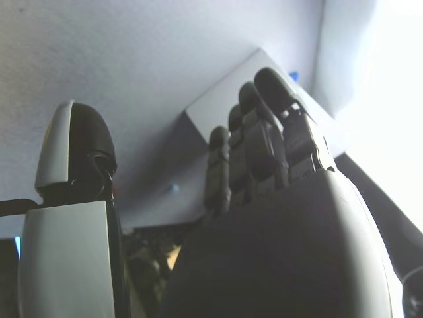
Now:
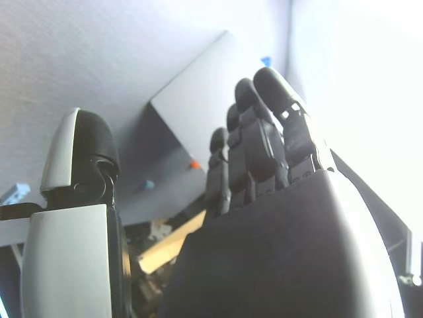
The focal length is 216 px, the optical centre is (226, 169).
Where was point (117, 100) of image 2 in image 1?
[157, 108]
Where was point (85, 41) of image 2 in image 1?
[138, 56]
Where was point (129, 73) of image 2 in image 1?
[170, 85]
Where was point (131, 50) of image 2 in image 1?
[175, 65]
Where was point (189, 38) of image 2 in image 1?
[225, 55]
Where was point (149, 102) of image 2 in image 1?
[183, 111]
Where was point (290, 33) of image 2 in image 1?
[318, 50]
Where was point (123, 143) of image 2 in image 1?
[158, 147]
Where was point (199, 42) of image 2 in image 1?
[234, 58]
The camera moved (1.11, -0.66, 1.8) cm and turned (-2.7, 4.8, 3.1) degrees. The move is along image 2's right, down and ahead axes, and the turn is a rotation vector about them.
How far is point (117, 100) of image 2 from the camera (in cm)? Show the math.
Match in image 1: (157, 108)
Lens distortion: small
Corrected for the turn = (157, 108) rotated by (2.7, -4.8, -3.1) degrees = (132, 99)
Shift in x = 132 - 117 = 15 px
Pixels from centre = 132 - 226 = -94 px
Depth = (focal length * move right - pixels from centre * move ahead) / shift = (216 * 1.11 - (-94) * 1.8) / 15 = (239.76 - (-169.2)) / 15 = 408.96 / 15 = 27.3 cm
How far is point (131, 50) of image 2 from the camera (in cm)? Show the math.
Match in image 1: (175, 65)
Lens distortion: small
Corrected for the turn = (175, 65) rotated by (2.7, -4.8, -3.1) degrees = (148, 53)
Shift in x = 148 - 131 = 17 px
Pixels from centre = 148 - 226 = -78 px
Depth = (focal length * move right - pixels from centre * move ahead) / shift = (216 * 1.11 - (-78) * 1.8) / 17 = (239.76 - (-140.4)) / 17 = 380.16 / 17 = 22.4 cm
